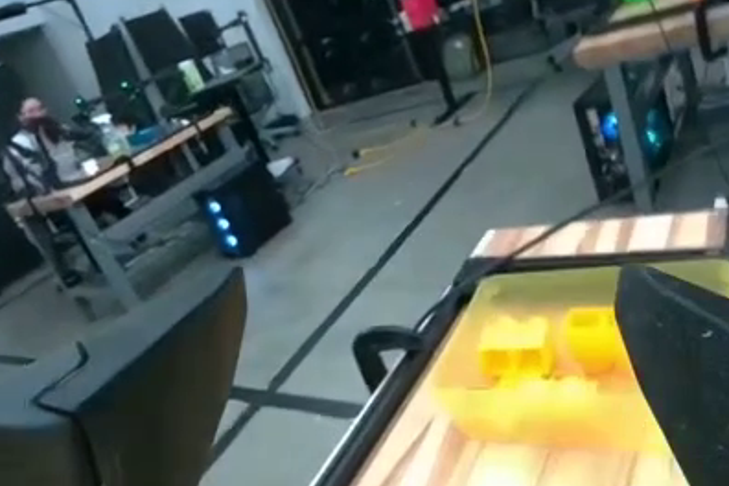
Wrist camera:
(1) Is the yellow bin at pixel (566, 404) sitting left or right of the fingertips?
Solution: right
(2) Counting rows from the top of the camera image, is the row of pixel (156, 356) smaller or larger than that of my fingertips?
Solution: larger
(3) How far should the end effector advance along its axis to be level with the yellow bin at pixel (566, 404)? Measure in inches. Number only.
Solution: 11.7
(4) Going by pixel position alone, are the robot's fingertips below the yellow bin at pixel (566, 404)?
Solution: no
